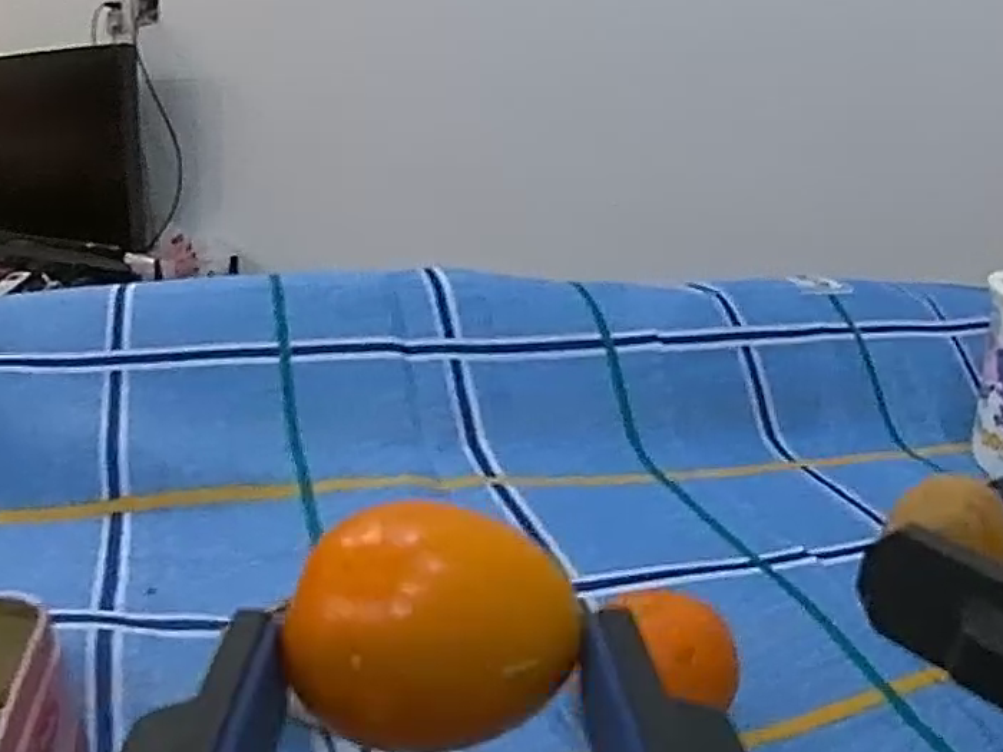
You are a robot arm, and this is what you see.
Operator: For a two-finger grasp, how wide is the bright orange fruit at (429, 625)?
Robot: 3.7 cm
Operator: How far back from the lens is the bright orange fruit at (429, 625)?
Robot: 10.6 cm
